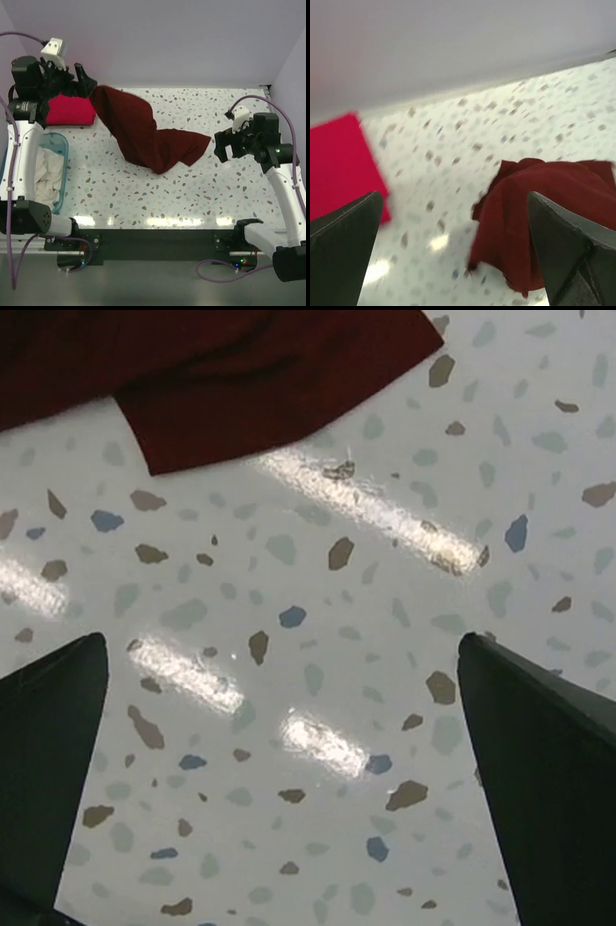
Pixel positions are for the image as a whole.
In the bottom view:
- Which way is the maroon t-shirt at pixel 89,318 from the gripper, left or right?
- Left.
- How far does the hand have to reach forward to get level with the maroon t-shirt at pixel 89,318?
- 0.243m.
